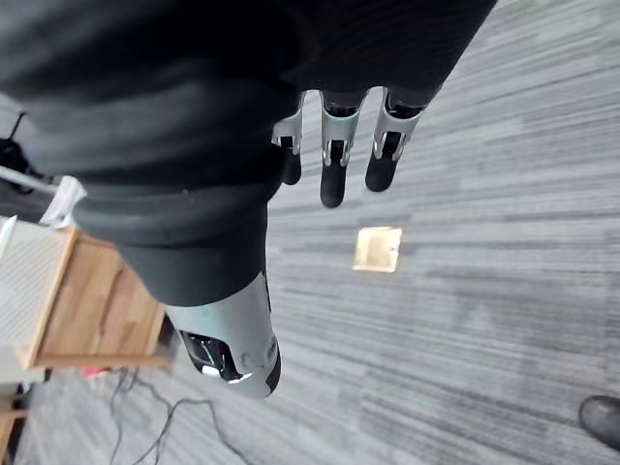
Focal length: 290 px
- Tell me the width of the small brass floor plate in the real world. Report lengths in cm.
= 10.4
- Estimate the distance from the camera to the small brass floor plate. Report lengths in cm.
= 71.0
